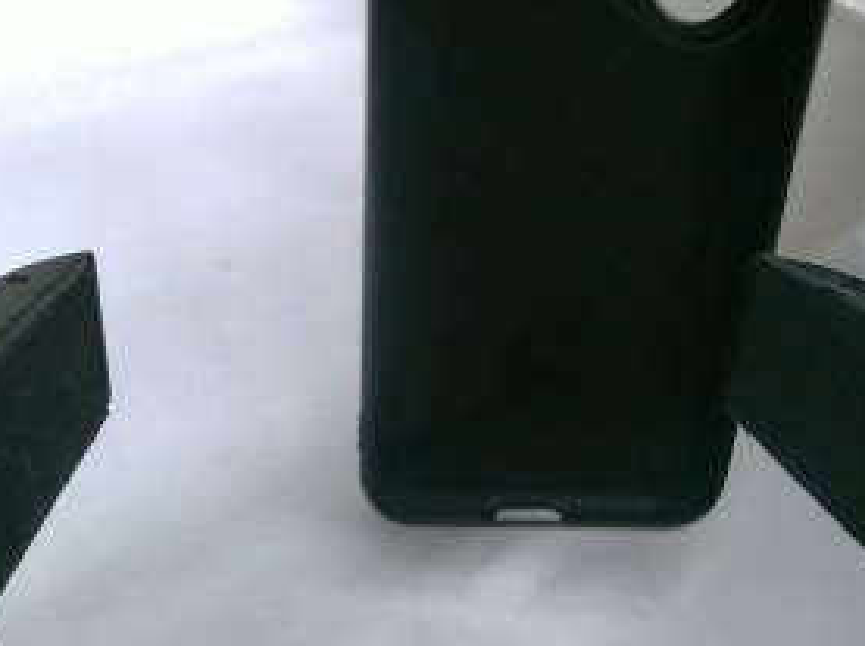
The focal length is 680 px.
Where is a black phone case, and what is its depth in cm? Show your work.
Location: (585, 123)
Endpoints: (369, 205), (778, 213)
Span in the image = √((778 - 369)² + (213 - 205)²) = 409 px
Actual span ≈ 6.8 cm
Distance from the camera = focal length × actual span / span in the image = 680 × 6.8 / 409 = 11.3 cm
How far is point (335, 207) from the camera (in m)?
0.243
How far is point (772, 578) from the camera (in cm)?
17.8
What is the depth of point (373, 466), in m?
0.147
